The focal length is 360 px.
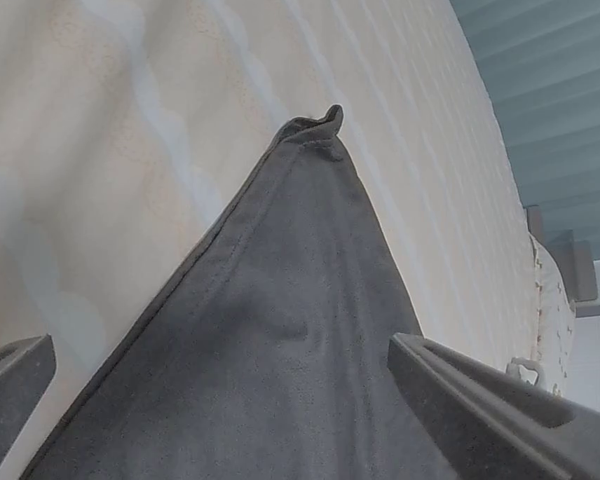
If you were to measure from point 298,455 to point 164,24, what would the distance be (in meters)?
0.23

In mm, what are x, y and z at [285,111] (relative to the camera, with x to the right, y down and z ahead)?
(-7, -76, 209)

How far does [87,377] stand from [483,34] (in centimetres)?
153.9

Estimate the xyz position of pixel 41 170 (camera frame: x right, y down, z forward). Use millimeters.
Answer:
(-84, -20, 98)

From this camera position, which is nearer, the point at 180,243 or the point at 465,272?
the point at 180,243

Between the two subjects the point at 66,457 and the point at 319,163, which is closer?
the point at 66,457

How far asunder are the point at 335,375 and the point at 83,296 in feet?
0.50

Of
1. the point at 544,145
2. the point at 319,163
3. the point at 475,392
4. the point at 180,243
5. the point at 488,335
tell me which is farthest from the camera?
the point at 544,145

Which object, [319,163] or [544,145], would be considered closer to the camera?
[319,163]

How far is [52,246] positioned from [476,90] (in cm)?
100.8

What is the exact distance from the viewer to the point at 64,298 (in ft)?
0.34

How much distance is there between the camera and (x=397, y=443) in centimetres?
28.1

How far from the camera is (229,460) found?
15.4cm

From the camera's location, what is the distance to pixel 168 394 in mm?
132

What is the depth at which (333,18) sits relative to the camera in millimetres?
276

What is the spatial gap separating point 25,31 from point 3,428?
0.412ft

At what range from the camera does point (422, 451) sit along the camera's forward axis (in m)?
0.32

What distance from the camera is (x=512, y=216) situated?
0.96 meters

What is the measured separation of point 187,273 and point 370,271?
144 millimetres

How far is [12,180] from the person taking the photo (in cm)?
9.1

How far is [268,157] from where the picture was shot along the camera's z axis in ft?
0.62

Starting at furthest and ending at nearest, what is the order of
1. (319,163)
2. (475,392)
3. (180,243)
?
1. (319,163)
2. (180,243)
3. (475,392)

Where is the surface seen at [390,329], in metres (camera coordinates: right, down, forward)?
(0.067, 0.066, 0.273)
